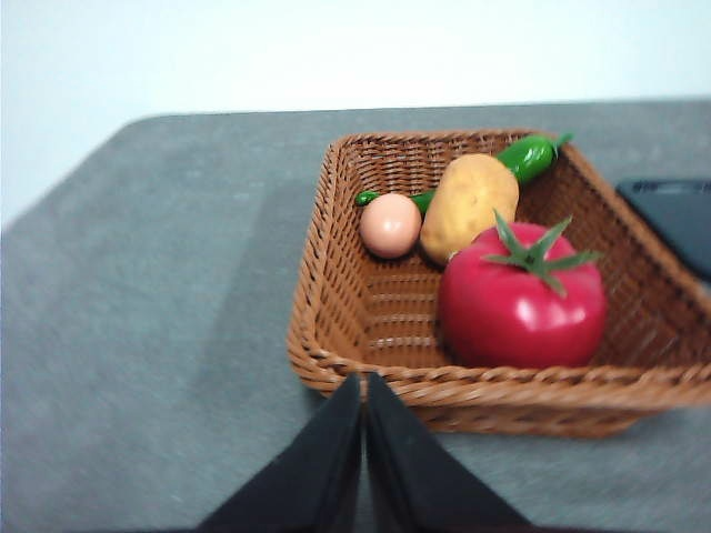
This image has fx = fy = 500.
Between the small pale pink fruit located at (390, 225) and pixel (510, 282), which is further from where the shot was taken? Answer in a sentence. Answer: The small pale pink fruit located at (390, 225) is the more distant one.
Check whether the distance from the camera to the orange-brown rounded fruit located at (468, 205) exceeds 57 centimeters. True or false? Answer: False.
Can you estimate how far the green pepper located at (526, 157) is from the small pale pink fruit located at (390, 225) in centimetres? Tell me briefly. Answer: Looks like 13.0 centimeters.
Work out how far pixel (503, 101) is from the camera's viewpoint. Report lengths in centimetres. Answer in a sentence. Answer: The camera is 70.9 centimeters from pixel (503, 101).
Give the depth of pixel (384, 27) relative to the camera. Report lengths in centimetres. Tell me briefly. Answer: Close to 64.8 centimeters.
